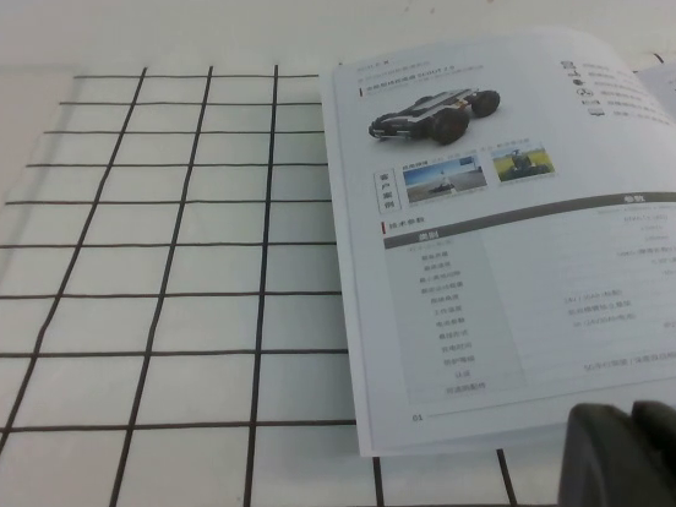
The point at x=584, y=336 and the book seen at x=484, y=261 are 6 cm apart.
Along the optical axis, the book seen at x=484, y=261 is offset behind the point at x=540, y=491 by 5 cm.
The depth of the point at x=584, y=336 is 31 cm.
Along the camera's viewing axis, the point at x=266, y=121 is 55 cm out.
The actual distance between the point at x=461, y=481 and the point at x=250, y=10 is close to 43 cm.
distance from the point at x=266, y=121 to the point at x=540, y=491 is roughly 35 cm
